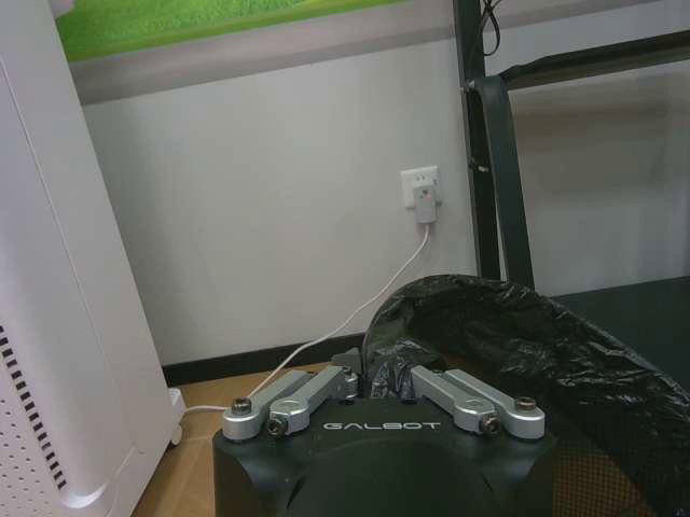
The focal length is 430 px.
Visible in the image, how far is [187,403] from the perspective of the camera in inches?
38.38

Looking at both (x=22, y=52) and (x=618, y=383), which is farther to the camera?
(x=22, y=52)

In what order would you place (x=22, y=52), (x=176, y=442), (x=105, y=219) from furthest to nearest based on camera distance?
(x=176, y=442) → (x=105, y=219) → (x=22, y=52)

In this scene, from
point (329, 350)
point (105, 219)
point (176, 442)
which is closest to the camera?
point (105, 219)

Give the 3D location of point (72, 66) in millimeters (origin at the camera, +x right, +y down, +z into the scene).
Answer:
(-563, -412, 876)

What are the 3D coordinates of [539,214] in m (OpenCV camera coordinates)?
(0.456, -0.116, 0.989)

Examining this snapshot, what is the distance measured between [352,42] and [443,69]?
20.2 centimetres

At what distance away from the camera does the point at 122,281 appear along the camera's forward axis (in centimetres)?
70.1

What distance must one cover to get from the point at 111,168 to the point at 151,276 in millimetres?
257

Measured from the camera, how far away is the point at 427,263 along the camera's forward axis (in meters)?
1.014

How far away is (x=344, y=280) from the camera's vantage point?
40.15 inches

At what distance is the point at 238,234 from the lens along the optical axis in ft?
3.231

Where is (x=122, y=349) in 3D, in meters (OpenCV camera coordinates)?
(-0.349, 0.134, 0.665)

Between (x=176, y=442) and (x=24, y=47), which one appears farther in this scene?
(x=176, y=442)

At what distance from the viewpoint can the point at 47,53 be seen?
0.601 meters

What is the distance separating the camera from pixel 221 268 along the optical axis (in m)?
1.006

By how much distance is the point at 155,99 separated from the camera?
0.901 meters

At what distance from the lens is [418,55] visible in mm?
892

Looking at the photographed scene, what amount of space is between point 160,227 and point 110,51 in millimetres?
377

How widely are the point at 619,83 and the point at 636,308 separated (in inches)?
19.24

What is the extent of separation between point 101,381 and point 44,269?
7.04 inches

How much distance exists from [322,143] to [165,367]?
67.1 cm
